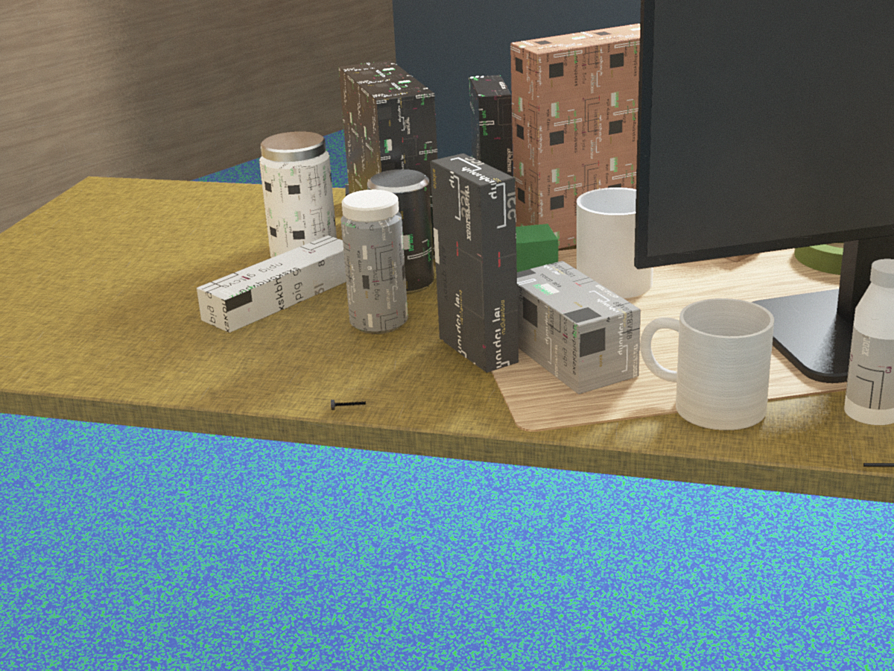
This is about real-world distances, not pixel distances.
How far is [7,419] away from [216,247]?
110.4cm

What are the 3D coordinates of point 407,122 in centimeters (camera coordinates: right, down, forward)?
(-4.3, -23.1, 133.5)

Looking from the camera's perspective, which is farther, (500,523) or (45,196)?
(45,196)

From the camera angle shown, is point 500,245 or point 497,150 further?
point 497,150

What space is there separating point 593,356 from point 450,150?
6.017ft

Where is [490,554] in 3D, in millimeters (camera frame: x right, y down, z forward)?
(68, 343, 1924)

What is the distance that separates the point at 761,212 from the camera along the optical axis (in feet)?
3.628

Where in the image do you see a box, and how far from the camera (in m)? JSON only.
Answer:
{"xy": [577, 327], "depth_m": 1.082}

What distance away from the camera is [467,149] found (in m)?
2.861

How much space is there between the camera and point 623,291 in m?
1.287

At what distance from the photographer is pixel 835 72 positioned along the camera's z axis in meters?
1.063

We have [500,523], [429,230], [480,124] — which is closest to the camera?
[429,230]

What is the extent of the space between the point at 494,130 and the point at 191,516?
0.965 meters

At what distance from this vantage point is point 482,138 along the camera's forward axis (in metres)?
1.418

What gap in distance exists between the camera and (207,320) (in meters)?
1.283

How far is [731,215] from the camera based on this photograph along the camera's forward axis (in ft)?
3.609

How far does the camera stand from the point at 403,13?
275.7 cm

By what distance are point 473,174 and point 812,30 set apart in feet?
1.030
